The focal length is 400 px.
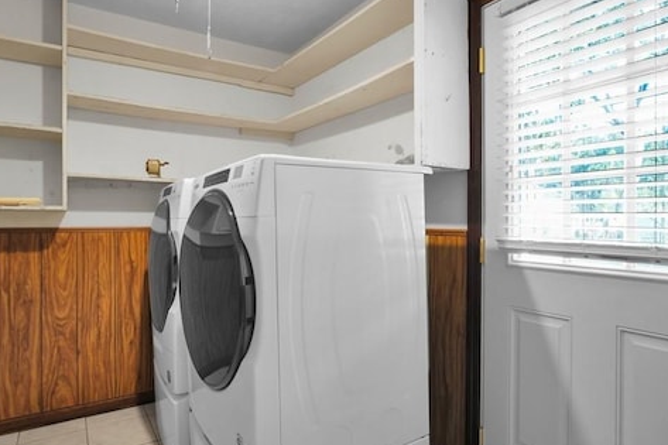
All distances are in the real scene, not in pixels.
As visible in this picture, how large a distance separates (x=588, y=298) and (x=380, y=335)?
0.74 meters

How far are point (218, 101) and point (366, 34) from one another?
121 cm

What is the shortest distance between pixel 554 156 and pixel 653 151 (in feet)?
0.96

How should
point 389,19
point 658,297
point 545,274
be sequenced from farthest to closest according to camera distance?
point 389,19 → point 545,274 → point 658,297

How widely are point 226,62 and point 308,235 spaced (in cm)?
195

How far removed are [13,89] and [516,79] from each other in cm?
268

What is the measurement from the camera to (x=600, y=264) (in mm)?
1465

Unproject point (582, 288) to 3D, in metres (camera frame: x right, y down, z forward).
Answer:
(0.86, 0.23, 1.50)

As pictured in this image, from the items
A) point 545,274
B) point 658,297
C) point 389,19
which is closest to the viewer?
point 658,297

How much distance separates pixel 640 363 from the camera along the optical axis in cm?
137

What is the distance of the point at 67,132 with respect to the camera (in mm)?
2222

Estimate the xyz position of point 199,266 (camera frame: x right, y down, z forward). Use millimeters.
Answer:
(-492, 159, 1431)

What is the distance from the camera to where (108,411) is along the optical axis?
2437mm

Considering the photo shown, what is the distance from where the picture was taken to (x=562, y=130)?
5.08 feet

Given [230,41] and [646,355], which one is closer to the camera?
[646,355]

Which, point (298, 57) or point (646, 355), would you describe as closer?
point (646, 355)

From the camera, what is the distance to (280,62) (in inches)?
128

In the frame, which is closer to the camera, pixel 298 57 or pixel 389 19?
pixel 389 19

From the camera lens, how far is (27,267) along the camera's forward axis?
220 cm

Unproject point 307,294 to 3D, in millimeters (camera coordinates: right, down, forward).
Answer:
(-85, 216, 1210)

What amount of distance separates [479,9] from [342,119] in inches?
44.2

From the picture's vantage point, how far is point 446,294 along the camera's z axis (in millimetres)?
1975

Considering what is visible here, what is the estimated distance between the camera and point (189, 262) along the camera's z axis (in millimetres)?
1536
